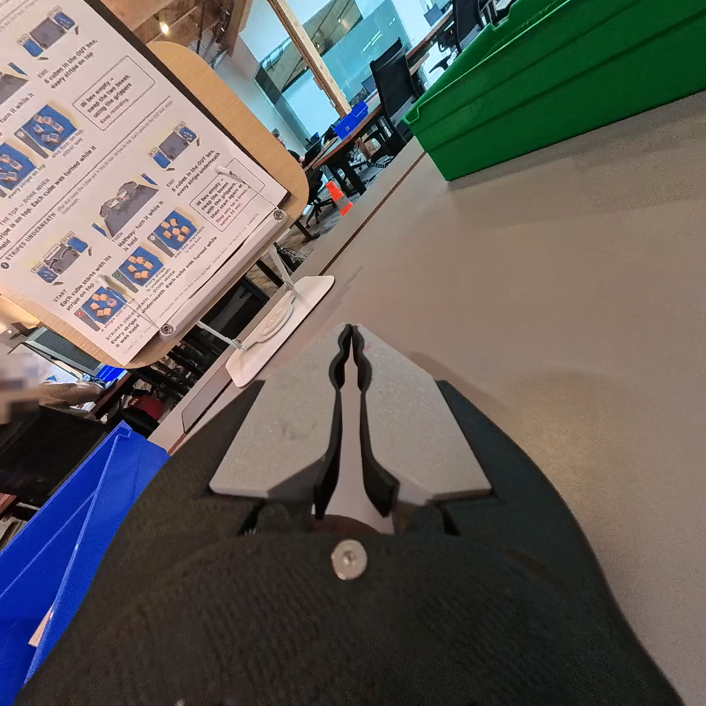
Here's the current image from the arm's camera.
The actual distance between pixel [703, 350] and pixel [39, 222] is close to fifty-three centimetres.
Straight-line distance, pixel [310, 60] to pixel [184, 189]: six hundred forty-seven centimetres.
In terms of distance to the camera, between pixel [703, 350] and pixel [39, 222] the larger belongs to pixel [39, 222].
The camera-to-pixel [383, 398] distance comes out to nine centimetres.
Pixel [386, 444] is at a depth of seven centimetres.
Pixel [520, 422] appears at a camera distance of fifteen centimetres.
